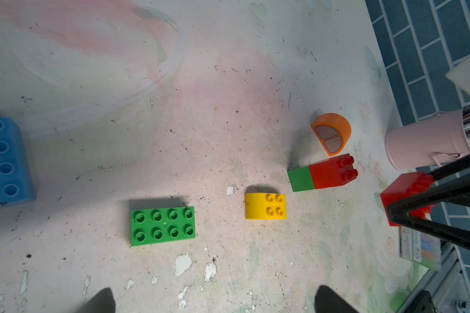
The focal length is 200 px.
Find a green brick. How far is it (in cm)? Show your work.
Location: (165, 225)
Endpoints: (130, 228), (195, 224)
Size in the image = √((195 − 130)² + (228 − 224)²) = 65 px
Physical size ≈ 6.2 cm
Distance = focal length × physical size ÷ size in the image = 200 × 6.2 ÷ 65 = 19.1 cm
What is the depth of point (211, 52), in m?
0.283
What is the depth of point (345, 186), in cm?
37.4
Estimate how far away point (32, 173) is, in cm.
17.9
